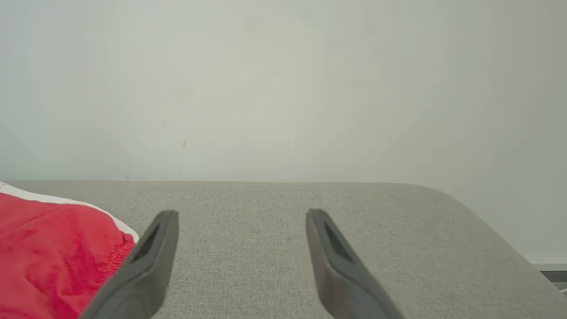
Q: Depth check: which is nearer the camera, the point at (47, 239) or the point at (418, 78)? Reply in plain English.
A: In this photo, of the point at (47, 239) and the point at (418, 78), the one closer to the camera is the point at (47, 239).
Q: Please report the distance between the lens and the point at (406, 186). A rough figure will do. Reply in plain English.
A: The picture puts the point at (406, 186) at a depth of 51 centimeters.
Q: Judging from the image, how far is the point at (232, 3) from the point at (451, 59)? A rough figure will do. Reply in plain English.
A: The estimated distance from the point at (451, 59) to the point at (232, 3) is 38 centimeters.
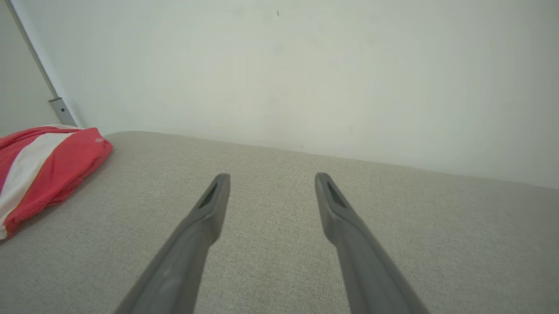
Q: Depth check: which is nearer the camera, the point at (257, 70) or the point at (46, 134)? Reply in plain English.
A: In this photo, of the point at (257, 70) and the point at (46, 134), the one closer to the camera is the point at (46, 134).
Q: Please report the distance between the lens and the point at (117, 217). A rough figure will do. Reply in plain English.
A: The picture puts the point at (117, 217) at a depth of 27 centimeters.
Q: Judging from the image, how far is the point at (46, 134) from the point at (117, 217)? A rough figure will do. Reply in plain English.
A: The estimated distance from the point at (117, 217) to the point at (46, 134) is 24 centimeters.
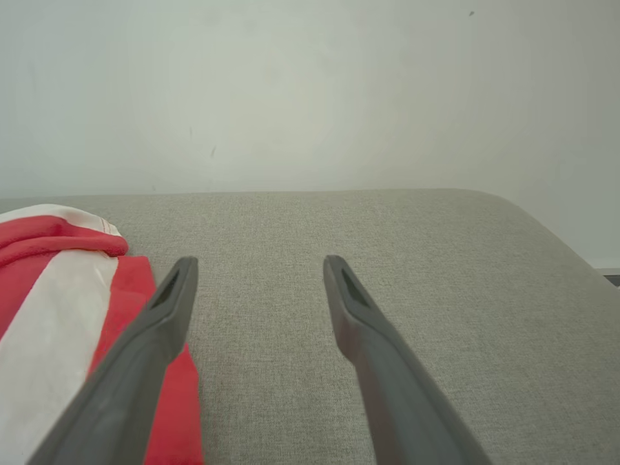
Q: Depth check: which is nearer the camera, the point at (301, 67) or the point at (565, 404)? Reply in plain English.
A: In this photo, of the point at (301, 67) and the point at (565, 404), the one closer to the camera is the point at (565, 404).
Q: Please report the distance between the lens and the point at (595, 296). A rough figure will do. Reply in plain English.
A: The picture puts the point at (595, 296) at a depth of 30 centimeters.
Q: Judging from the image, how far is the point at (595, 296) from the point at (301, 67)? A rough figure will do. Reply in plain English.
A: The estimated distance from the point at (301, 67) to the point at (595, 296) is 43 centimeters.
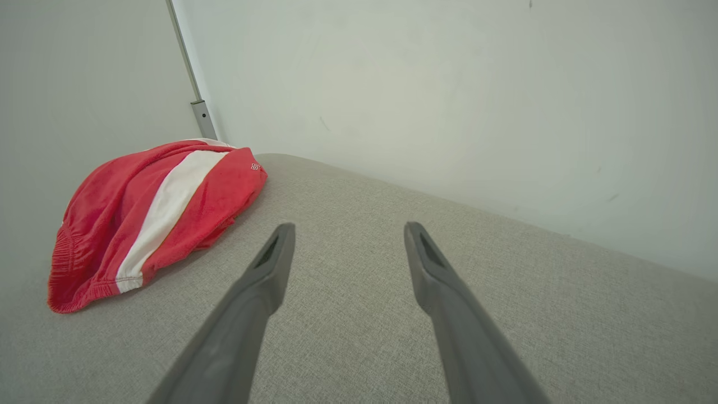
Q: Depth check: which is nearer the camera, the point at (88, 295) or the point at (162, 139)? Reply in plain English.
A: In this photo, of the point at (88, 295) and the point at (162, 139), the one closer to the camera is the point at (88, 295).
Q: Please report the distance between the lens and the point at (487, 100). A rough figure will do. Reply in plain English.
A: The picture puts the point at (487, 100) at a depth of 43 centimeters.
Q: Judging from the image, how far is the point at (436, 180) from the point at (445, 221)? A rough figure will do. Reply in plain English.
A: The estimated distance from the point at (445, 221) to the point at (436, 180) is 23 centimeters.
